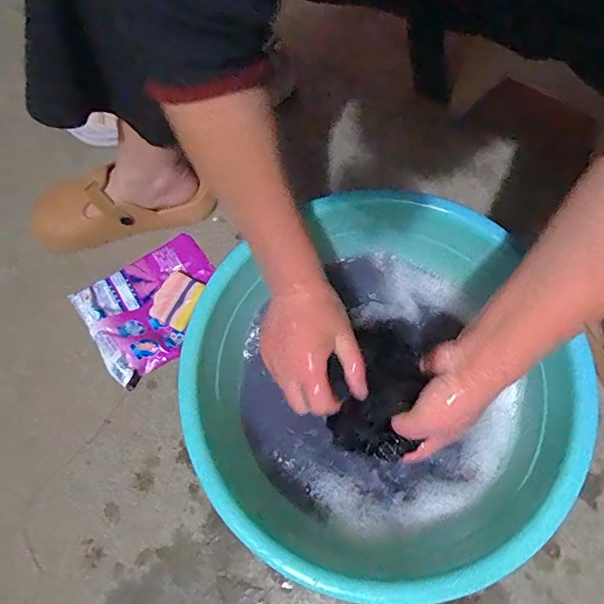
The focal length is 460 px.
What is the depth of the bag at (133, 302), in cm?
61.6
